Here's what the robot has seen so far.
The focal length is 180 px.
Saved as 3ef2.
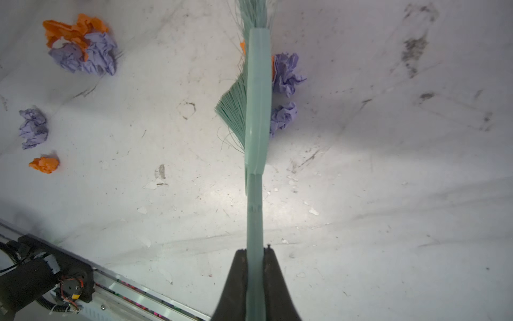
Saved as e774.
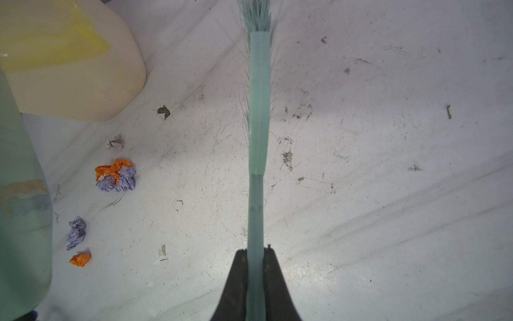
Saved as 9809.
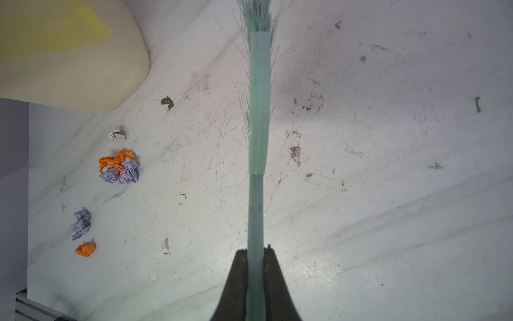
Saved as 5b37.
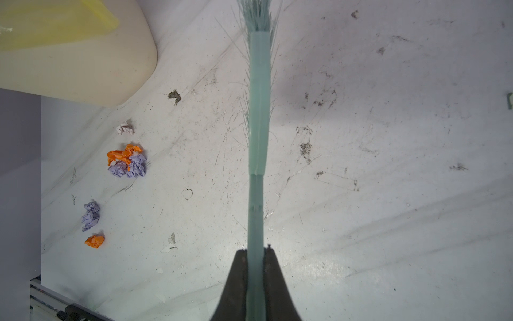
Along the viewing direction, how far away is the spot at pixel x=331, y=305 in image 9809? 234 mm.
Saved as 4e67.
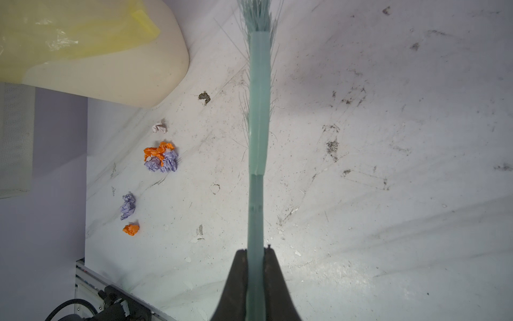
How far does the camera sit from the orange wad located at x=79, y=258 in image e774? 387 mm.
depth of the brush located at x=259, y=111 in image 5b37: 89 mm.
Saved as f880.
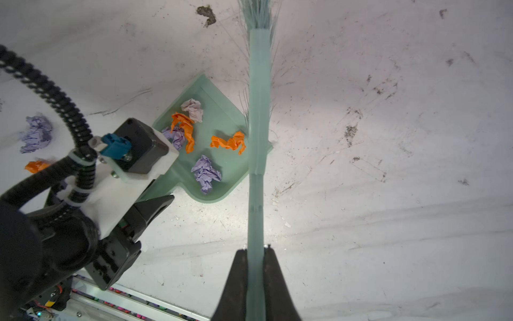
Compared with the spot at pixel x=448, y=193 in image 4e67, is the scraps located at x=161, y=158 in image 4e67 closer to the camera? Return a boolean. False
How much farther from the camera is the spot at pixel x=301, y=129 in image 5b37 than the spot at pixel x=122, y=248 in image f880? 92 mm.
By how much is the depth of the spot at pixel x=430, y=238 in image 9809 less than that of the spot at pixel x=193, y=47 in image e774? 135 mm.
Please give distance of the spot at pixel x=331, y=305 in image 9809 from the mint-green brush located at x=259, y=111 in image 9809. 270 mm.
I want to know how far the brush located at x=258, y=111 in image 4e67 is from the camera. 88 mm.
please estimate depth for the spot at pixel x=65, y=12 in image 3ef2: 238 mm.
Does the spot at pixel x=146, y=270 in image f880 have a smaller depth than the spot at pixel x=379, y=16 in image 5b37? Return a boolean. False
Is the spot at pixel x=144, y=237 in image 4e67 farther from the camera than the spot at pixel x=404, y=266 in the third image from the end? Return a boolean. True
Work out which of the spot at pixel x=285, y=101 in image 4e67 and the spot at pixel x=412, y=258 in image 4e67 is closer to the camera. The spot at pixel x=412, y=258 in image 4e67.
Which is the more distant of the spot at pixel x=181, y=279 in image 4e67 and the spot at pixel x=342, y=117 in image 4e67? The spot at pixel x=181, y=279 in image 4e67.
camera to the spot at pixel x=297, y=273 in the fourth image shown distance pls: 248 mm.
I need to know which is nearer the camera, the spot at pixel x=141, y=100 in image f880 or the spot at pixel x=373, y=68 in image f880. The spot at pixel x=373, y=68 in image f880.
